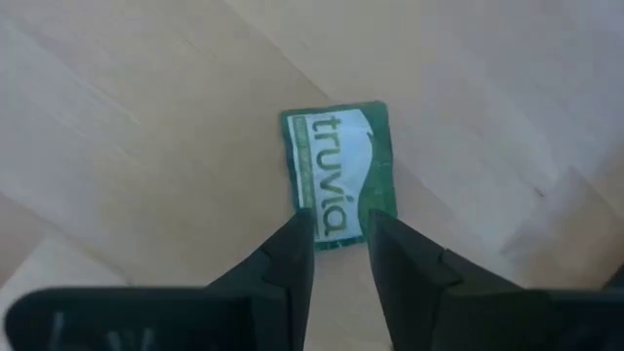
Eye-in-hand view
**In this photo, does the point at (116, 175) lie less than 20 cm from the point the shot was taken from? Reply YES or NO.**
YES

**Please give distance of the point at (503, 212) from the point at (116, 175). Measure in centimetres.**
Approximately 13.7 cm

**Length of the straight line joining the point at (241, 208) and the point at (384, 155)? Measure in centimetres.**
Approximately 5.2 cm

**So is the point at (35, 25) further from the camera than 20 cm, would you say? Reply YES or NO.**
NO

